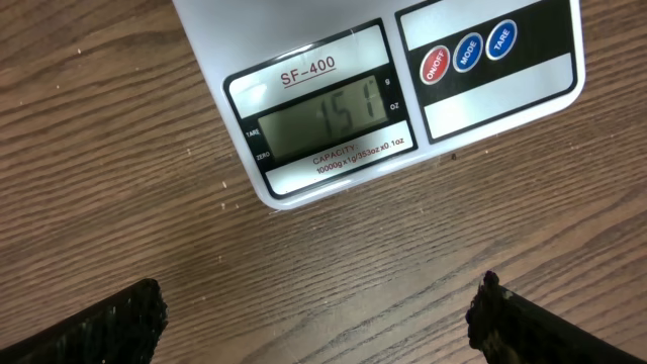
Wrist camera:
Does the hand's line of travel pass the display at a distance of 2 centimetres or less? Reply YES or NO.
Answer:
NO
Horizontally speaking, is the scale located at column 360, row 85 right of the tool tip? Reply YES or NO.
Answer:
YES
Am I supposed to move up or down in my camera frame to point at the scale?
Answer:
up
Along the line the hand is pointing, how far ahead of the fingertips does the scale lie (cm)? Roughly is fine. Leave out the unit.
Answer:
7
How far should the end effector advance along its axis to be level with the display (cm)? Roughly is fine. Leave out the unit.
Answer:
7
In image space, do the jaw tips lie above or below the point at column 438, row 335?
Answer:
above
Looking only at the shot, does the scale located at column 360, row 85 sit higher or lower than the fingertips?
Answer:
higher
